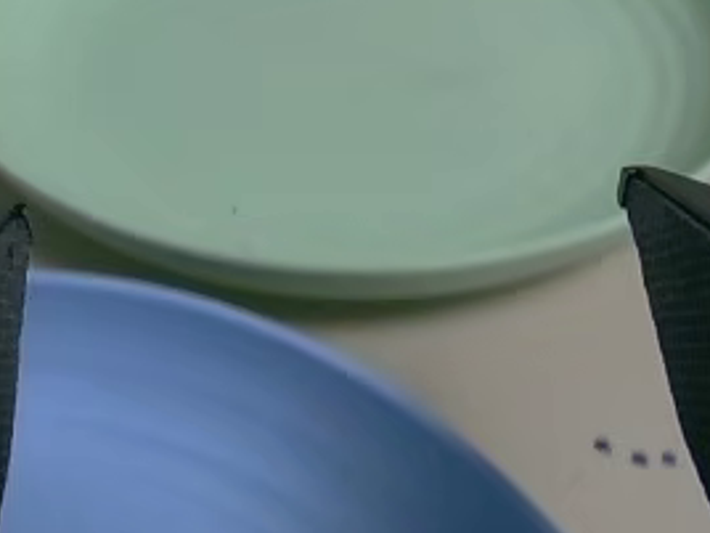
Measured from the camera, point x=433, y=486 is 16.4 cm away.
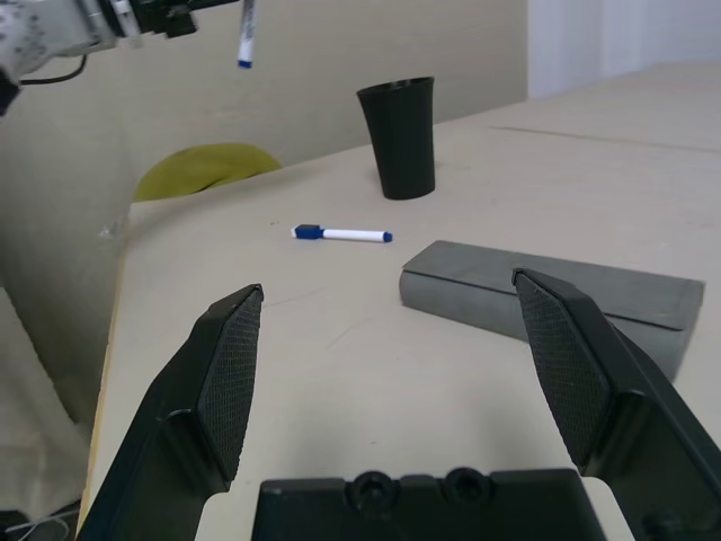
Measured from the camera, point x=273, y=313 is 32.3 cm away.
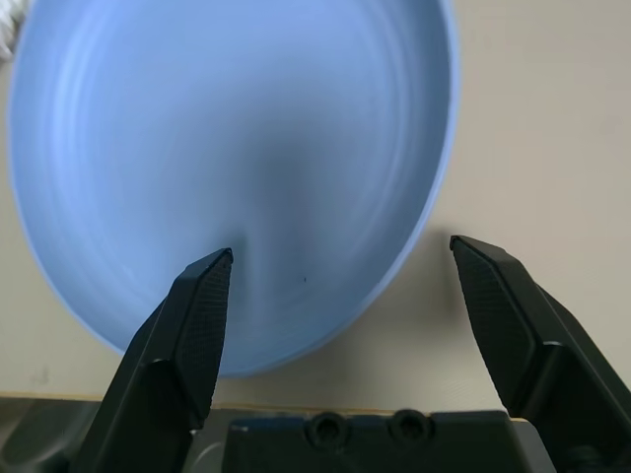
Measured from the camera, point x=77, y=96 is 19.5 cm away.
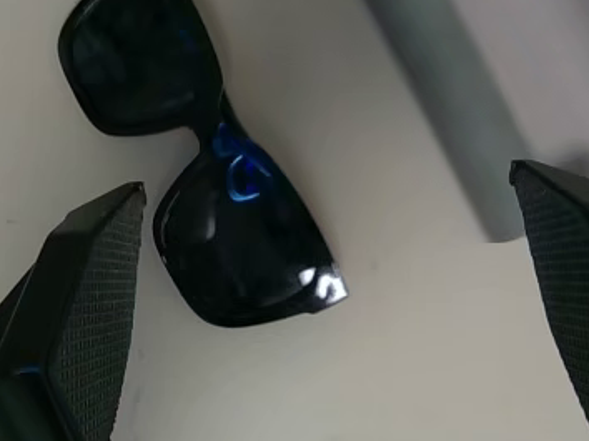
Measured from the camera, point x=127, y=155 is 23.7 cm away.
